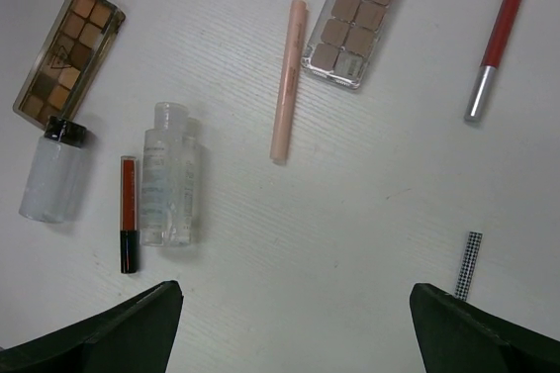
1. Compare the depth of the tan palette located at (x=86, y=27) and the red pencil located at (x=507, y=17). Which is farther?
tan palette
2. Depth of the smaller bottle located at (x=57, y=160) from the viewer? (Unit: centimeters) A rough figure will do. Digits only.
33
